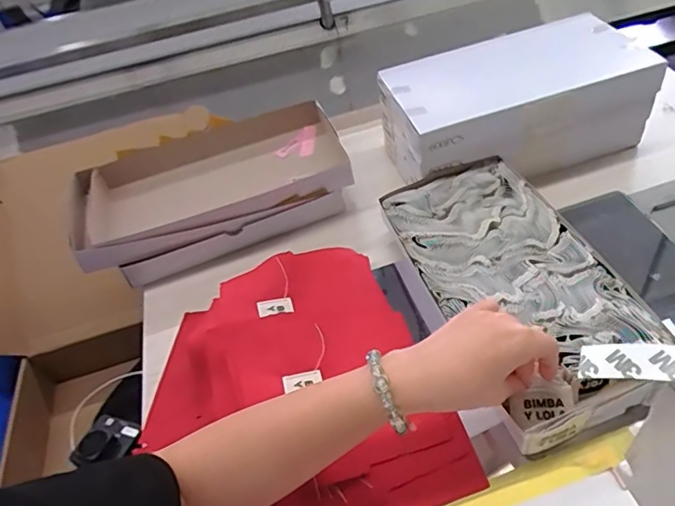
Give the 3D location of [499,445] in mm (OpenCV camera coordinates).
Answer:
(137, 162, 417)

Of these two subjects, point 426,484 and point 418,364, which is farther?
point 426,484

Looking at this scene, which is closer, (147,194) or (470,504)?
(470,504)

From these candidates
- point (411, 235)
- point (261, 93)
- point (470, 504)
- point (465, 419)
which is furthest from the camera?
point (261, 93)

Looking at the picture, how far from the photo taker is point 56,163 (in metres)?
0.820

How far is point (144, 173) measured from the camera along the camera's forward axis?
2.302 feet

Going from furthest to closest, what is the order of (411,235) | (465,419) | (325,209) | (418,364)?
(325,209)
(411,235)
(465,419)
(418,364)

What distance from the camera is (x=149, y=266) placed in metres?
0.613

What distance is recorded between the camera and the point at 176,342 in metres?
0.556

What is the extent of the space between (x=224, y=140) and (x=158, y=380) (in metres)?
0.337

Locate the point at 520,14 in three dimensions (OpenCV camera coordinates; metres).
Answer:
(0.412, -0.538, 1.114)

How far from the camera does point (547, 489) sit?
383 millimetres

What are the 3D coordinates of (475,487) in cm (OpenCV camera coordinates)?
(10.9, 18.6, 39.4)

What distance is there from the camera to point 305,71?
1.073m

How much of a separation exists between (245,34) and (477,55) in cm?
60.2

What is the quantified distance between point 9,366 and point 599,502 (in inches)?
31.89

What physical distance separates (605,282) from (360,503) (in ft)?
0.958

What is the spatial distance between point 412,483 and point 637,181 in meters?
0.486

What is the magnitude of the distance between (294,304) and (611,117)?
439mm

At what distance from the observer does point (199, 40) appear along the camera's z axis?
1.062 metres

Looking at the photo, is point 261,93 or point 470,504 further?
point 261,93

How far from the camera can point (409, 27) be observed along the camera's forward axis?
3.585 ft

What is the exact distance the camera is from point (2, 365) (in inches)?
31.16
